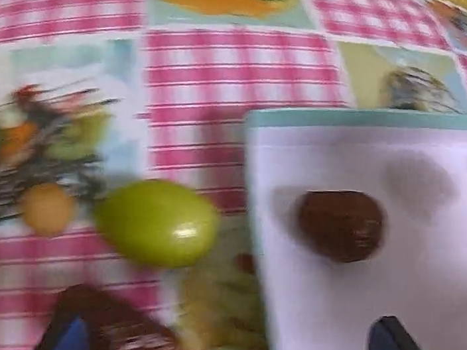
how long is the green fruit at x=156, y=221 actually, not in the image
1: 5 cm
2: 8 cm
1: 5 cm
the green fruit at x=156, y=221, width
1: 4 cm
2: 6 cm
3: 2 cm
1: 4 cm
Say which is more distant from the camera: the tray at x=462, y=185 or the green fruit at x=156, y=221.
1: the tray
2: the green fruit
1: the tray
